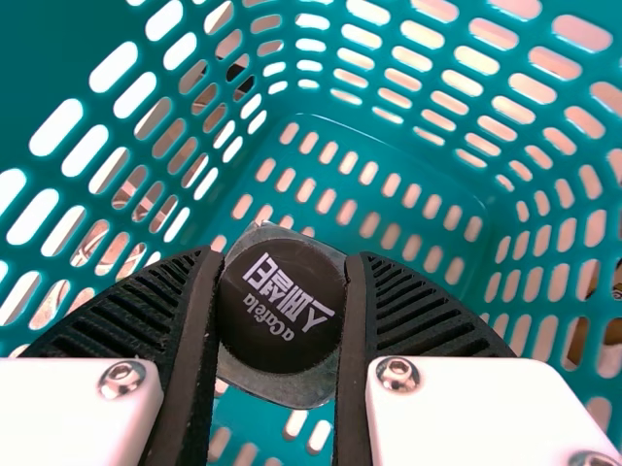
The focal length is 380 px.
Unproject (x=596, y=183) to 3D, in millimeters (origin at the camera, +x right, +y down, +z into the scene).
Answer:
(156, -24, 206)

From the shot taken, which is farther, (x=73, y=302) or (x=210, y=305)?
(x=73, y=302)

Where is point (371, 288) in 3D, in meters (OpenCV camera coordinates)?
(0.016, 0.017, 0.103)

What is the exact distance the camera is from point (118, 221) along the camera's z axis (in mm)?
196

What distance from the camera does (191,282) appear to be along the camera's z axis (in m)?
0.104

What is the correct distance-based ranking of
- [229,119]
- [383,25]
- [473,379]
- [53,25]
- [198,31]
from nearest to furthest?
[473,379] → [53,25] → [198,31] → [383,25] → [229,119]

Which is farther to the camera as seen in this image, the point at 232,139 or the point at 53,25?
the point at 232,139

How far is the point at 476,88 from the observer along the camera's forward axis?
228mm

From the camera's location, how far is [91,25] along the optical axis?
0.453 ft

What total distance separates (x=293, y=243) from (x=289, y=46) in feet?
0.610

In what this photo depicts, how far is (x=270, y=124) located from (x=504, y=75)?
0.550 feet

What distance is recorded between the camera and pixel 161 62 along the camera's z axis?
17.5 centimetres

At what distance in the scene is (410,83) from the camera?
25.0cm

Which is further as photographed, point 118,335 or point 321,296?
point 321,296

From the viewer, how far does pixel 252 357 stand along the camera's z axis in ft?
0.351

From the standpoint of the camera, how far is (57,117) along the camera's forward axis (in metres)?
0.144

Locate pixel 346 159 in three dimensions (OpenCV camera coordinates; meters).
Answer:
(0.028, -0.054, 0.303)

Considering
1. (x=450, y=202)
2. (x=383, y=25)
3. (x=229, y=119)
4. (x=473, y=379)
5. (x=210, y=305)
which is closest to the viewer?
(x=473, y=379)

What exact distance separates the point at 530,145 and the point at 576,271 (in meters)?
0.086

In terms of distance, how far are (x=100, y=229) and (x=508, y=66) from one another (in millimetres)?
234

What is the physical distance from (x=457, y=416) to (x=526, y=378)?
17mm

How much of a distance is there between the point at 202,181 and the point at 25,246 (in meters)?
0.115

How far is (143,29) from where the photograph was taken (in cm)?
15.8
